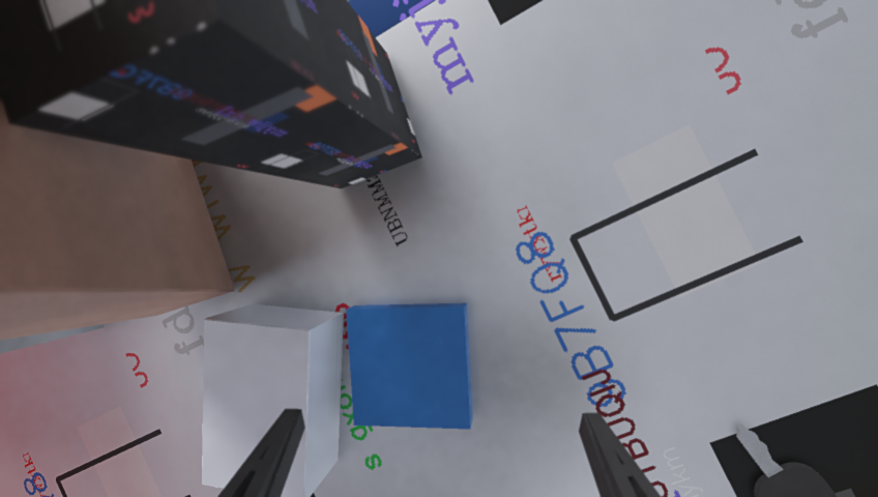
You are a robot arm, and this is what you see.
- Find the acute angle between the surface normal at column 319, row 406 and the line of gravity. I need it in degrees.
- 90 deg.
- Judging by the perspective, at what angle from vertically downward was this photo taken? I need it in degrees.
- 11 deg.
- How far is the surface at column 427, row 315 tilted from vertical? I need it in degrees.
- 90 deg.
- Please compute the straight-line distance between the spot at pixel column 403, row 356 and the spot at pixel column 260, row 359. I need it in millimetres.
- 53 millimetres.
